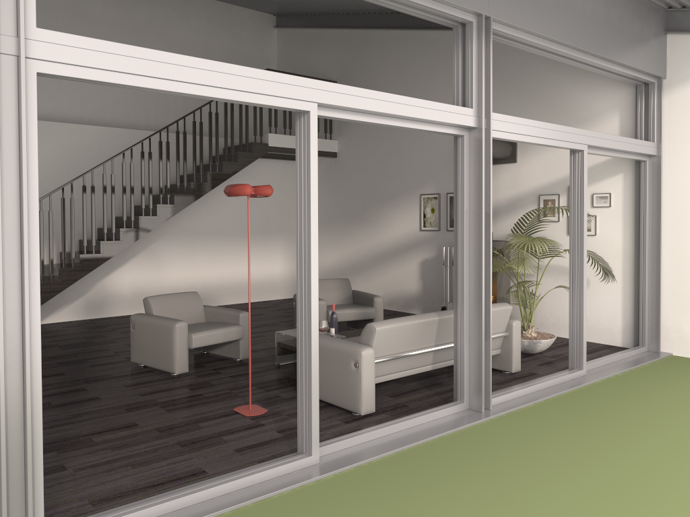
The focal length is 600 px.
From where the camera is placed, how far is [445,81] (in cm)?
907

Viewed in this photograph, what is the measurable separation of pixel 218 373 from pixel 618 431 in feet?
11.8

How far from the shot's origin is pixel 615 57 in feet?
19.3

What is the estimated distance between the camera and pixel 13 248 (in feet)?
8.43

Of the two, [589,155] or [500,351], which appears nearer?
[500,351]

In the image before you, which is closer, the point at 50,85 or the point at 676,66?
the point at 676,66

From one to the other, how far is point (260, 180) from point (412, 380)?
6440 millimetres

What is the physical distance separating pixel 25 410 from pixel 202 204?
8061mm

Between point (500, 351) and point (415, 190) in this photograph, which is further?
point (415, 190)

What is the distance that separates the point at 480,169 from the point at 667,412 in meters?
2.40

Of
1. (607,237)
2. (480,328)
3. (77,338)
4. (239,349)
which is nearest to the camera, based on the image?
(480,328)

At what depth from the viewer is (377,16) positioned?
33.4ft

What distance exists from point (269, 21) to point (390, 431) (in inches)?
406

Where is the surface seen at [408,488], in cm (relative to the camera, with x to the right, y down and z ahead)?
(36, 142, 336)

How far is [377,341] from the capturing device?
183 inches

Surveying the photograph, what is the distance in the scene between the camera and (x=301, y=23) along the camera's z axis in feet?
38.9

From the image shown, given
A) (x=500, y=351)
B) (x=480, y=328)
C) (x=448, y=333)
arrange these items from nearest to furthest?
(x=480, y=328)
(x=448, y=333)
(x=500, y=351)

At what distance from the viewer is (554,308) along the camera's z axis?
7734mm

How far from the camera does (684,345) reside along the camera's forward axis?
21.4 feet

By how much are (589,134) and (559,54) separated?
81 centimetres

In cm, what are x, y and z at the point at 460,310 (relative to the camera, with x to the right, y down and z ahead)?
(91, 59, 469)

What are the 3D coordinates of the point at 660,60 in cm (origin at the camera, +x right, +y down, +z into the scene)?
(345, -191, 652)

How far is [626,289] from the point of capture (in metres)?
7.02
